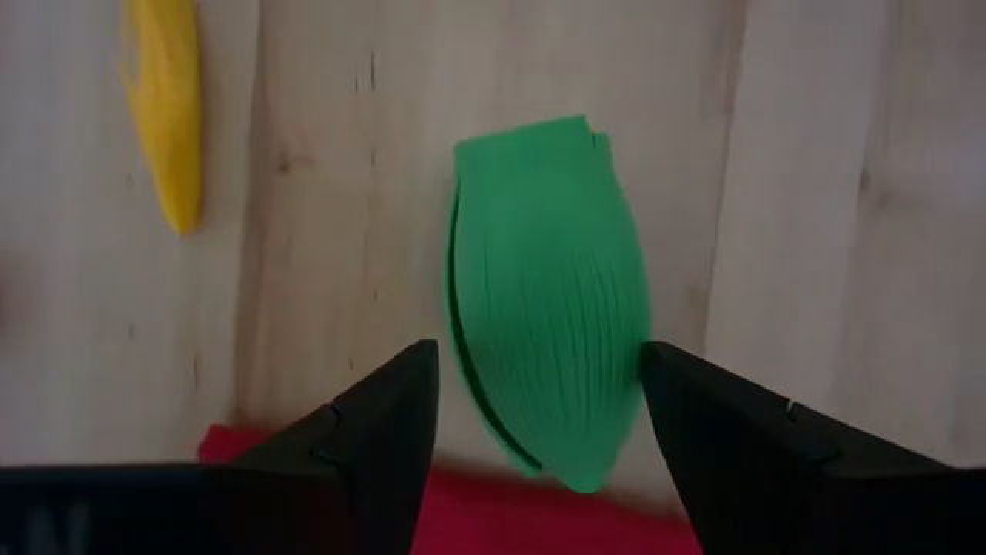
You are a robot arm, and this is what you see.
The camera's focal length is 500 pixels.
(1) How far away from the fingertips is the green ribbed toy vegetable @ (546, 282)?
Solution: 19 millimetres in a straight line.
